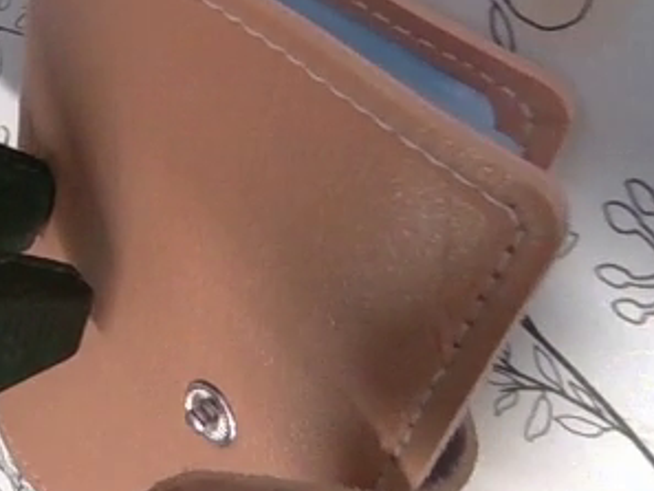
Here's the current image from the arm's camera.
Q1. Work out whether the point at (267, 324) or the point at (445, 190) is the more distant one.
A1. point at (267, 324)

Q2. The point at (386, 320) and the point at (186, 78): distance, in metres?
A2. 0.035

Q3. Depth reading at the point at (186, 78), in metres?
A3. 0.106

